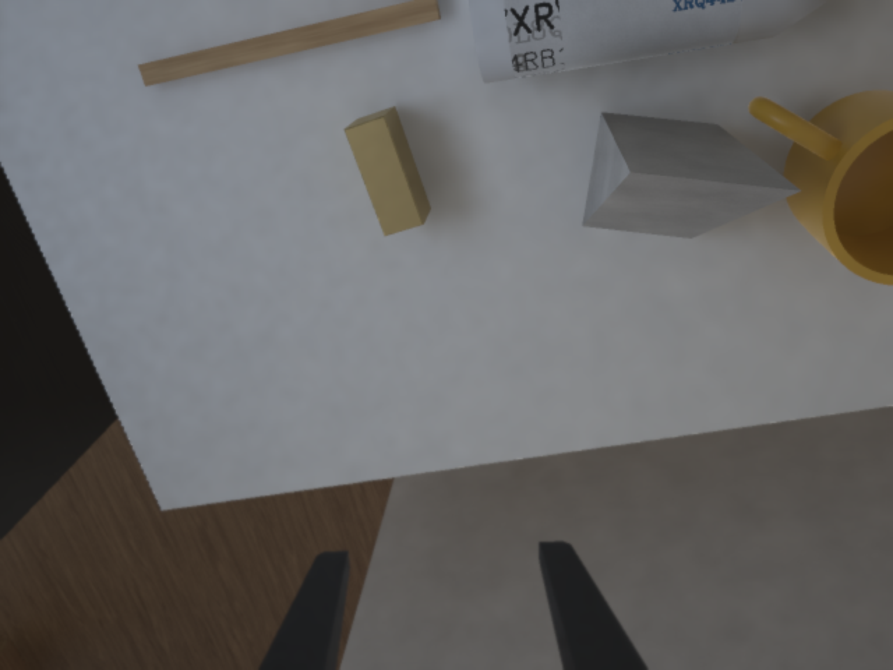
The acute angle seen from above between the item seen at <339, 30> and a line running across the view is 12 degrees.
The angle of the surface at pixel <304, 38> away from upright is 90 degrees.
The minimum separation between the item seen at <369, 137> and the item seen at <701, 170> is 8.6 cm.
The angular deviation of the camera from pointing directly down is 25 degrees.
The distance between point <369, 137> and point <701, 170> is 17.4 cm.
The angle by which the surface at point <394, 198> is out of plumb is 90 degrees.
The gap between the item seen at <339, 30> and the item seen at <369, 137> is 3.7 cm.
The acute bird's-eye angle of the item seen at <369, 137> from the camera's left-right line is 71 degrees.
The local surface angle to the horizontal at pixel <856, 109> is 89 degrees.
